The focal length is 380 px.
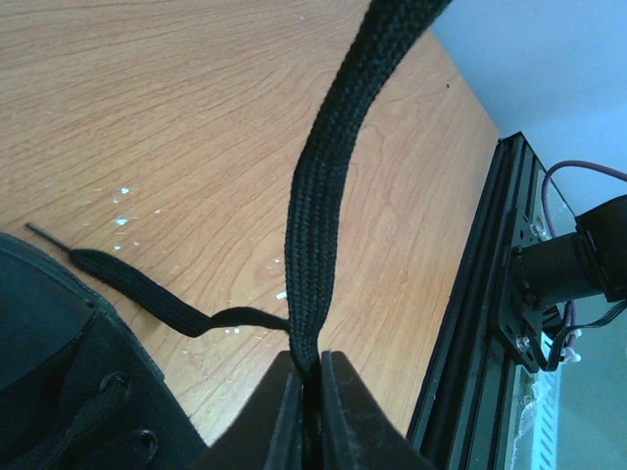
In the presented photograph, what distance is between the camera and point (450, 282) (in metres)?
0.326

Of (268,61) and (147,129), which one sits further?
(268,61)

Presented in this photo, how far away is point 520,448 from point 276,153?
294 millimetres

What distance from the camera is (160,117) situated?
20.1 cm

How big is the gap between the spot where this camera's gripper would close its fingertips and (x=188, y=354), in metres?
0.091

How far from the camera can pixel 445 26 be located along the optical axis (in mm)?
567

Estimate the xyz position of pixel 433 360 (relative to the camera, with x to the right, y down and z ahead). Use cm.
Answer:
(9.2, 9.2, 28.4)

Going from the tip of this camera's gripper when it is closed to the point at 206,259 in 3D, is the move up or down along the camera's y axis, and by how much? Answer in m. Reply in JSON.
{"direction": "up", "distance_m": 0.023}

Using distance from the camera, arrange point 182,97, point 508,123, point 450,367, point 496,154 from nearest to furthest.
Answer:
1. point 182,97
2. point 450,367
3. point 496,154
4. point 508,123

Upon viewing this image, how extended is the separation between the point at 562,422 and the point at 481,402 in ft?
0.452

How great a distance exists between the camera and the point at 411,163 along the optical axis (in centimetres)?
35.7

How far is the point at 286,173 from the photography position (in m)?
0.246

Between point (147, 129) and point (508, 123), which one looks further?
point (508, 123)

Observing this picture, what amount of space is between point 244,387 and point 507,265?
0.309 meters

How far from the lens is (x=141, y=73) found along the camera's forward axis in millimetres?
203

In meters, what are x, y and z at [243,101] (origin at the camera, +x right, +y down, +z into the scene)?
(-0.042, -0.087, 0.244)

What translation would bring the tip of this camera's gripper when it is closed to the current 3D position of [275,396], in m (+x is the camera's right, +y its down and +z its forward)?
(-0.007, -0.006, -0.027)

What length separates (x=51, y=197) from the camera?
0.507ft

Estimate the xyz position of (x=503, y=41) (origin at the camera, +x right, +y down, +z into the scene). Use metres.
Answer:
(0.279, -0.282, 0.546)

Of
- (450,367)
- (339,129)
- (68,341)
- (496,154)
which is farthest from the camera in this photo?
(496,154)

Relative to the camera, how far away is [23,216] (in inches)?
5.74

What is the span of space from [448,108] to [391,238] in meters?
0.256

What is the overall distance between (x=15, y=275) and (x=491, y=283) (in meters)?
0.364

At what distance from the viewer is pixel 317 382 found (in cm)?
7.6

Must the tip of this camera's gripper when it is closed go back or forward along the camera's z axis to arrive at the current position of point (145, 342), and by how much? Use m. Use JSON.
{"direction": "forward", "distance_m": 0.062}

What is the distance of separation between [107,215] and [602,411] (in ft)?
1.742

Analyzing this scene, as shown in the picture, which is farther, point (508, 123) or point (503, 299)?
point (508, 123)
